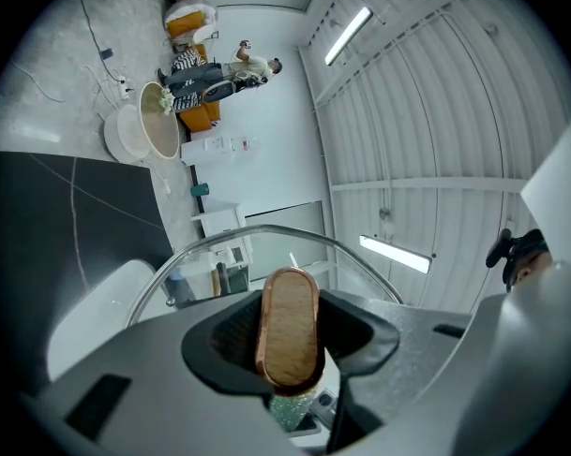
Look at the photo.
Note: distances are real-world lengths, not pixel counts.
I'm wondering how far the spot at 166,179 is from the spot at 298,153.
8.0 feet or so.
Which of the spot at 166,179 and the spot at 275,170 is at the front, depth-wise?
The spot at 166,179 is the nearer one.
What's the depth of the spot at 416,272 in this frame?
Maybe 5.0 feet.
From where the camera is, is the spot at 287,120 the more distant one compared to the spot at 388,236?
Yes
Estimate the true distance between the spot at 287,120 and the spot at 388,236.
Just about 9.6 feet.
